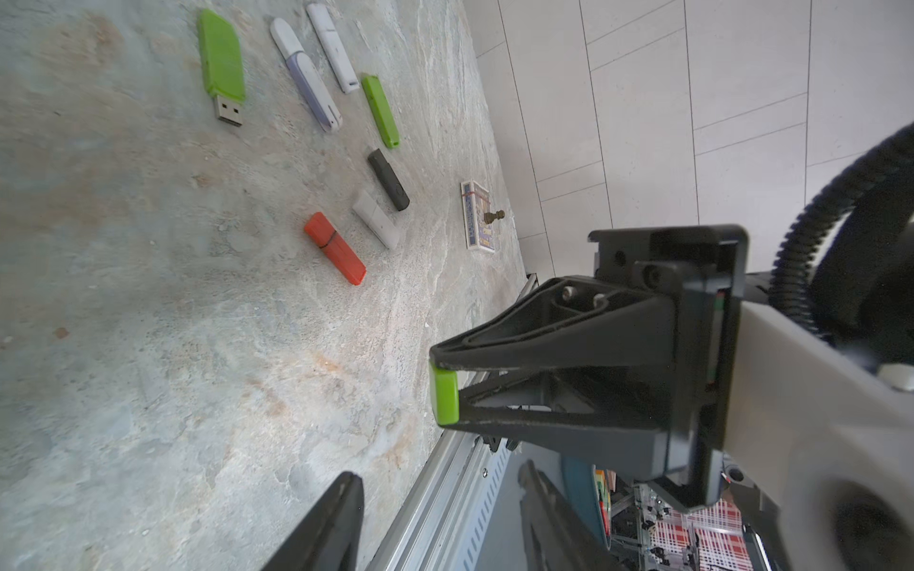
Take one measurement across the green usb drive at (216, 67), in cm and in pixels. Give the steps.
Actual size ≈ 2.1 cm
Opposite edges: (202, 69), (242, 65)
Size in the image = sqrt((242 - 202)^2 + (69 - 65)^2) = 40 px
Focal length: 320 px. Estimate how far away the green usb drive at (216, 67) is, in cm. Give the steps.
Depth = focal length * actual size / size in the image = 320 * 2.1 / 40 = 16.8 cm
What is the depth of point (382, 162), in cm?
28.1
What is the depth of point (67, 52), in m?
0.13
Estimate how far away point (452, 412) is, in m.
0.12
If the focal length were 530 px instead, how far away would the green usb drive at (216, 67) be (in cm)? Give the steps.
Depth = focal length * actual size / size in the image = 530 * 2.1 / 40 = 27.8 cm
